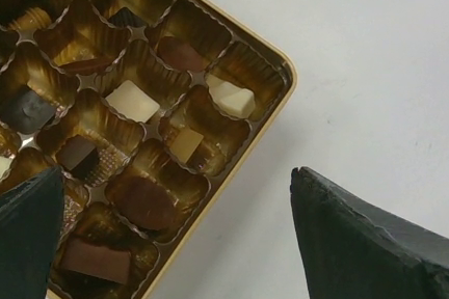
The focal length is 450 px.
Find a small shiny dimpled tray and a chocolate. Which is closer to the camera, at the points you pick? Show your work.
Small shiny dimpled tray: at (34, 56), depth: about 24.2 cm
Chocolate: at (96, 261), depth: about 21.7 cm
Comparison: 21.7 < 24.2
Answer: chocolate
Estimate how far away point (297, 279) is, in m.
0.271
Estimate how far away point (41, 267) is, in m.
0.123
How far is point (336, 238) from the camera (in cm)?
10.4
